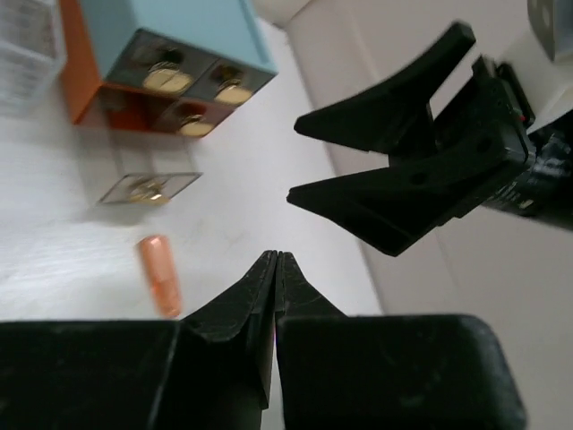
1. Suppose a hand presses on the camera-view left side of the orange cap at (154, 248) and shoves it sideways; will the orange cap at (154, 248) go away from the gripper or toward the gripper? Return JSON.
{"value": "toward the gripper"}
2. After turning this image 90 degrees to the left, is the teal drawer box at (154, 45) in the top or bottom half? Return JSON.
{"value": "bottom"}
